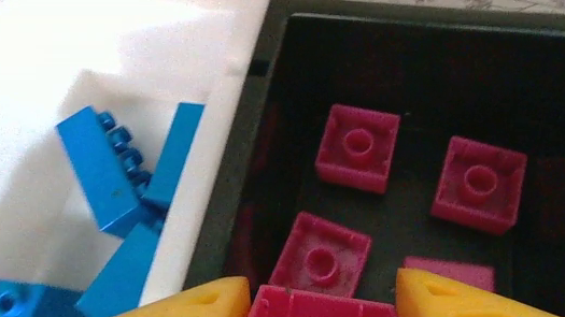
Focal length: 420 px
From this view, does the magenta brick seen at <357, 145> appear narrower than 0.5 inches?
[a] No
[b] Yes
a
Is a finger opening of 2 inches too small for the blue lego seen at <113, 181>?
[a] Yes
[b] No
b
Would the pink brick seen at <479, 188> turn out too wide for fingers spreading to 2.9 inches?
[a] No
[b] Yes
a
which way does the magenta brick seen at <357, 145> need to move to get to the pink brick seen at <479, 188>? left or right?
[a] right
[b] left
a
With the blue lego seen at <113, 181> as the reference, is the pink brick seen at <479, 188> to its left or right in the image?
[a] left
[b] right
b
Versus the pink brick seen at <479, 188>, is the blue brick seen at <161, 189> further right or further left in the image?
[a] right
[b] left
b
